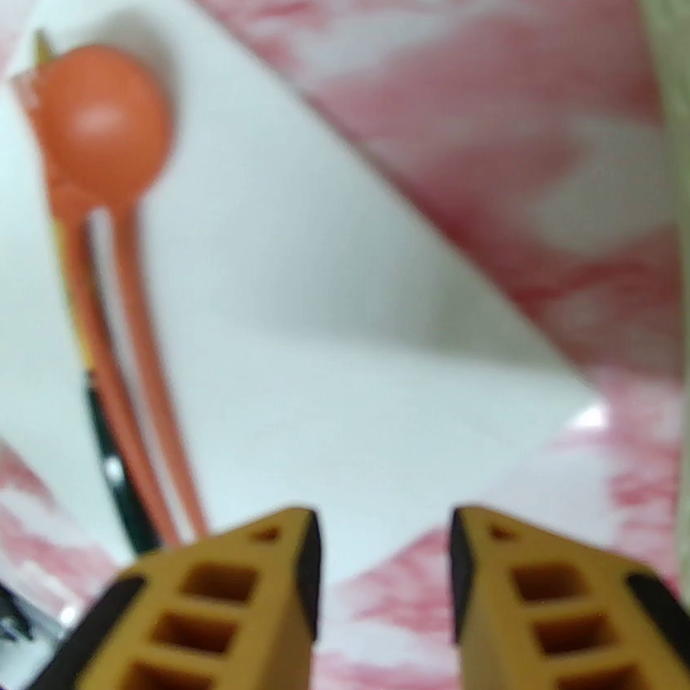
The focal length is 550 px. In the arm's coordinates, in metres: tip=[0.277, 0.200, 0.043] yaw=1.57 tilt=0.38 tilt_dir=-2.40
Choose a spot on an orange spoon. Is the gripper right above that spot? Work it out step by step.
Orange spoon: pixel (99, 111)
Going straight down, the gripper lands at: (442, 428)
Offset right in the image ≈ -0.078 m
Offset up in the image ≈ 0.080 m
Image right, in the arm's axes = (cos(yaw), sin(yaw)) = (cos(1.57), sin(1.57)) = (0.001, 1.000)
Image up, in the arm's axes = (-sin(yaw), cos(yaw)) = (-1.000, 0.001)
Move = offset right * image right + offset up * image up = -0.078 * (0.001, 1.000) + 0.080 * (-1.000, 0.001) = (-0.080, -0.078) m
Target = tip + move = (0.277, 0.200) + (-0.080, -0.078) = (0.197, 0.122) m
Distance to move = sqrt((-0.080)^2 + (-0.078)^2) = 0.112 m
Lined up (within 0.02 m)? 0.112 >= 0.02, so no
